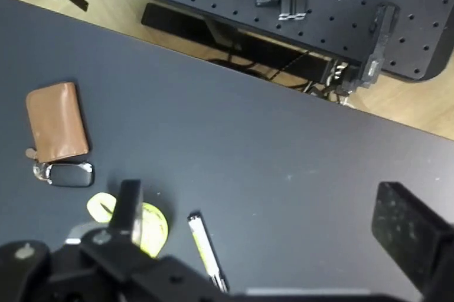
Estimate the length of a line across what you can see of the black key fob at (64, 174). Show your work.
True span ~ 9.4 cm
Endpoints: (35, 175), (93, 174)
Span in the image = sqrt((93 - 35)**2 + (175 - 174)**2) = 58 px
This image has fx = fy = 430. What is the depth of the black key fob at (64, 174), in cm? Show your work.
Depth = focal length * true span / span in the image = 430 * 9.4 / 58 = 69.7 cm
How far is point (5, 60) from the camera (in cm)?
68.1
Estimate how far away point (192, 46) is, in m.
1.392
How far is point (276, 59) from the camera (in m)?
1.308
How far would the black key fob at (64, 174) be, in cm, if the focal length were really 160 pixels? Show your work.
Depth = focal length * true span / span in the image = 160 * 9.4 / 58 = 25.9 cm
